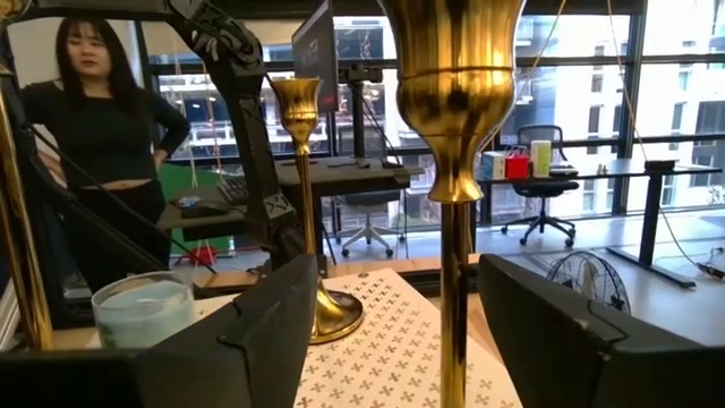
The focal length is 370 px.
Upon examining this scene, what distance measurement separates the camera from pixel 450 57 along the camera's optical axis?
0.225ft

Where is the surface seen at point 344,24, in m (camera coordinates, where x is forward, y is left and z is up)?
(3.446, 0.232, 1.702)

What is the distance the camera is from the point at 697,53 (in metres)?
3.822

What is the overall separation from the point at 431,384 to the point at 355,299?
0.318 ft

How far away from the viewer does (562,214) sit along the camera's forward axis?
3967 millimetres

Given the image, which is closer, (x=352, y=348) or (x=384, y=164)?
(x=352, y=348)

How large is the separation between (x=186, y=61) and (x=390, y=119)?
194.3 cm

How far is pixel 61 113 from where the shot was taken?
1.362 m

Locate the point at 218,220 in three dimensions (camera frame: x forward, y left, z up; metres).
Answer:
(0.966, 0.400, -0.042)

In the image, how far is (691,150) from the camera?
3989 millimetres

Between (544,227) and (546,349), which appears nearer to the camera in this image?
(546,349)

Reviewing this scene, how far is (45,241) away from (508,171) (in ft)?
7.001

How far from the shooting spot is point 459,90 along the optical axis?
6.9 centimetres

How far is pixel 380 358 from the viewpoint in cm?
21.3

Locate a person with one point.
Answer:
(97, 136)

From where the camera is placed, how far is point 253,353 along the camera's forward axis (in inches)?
2.37

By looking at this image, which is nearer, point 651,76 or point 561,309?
point 561,309

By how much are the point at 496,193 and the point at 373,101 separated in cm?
157.9
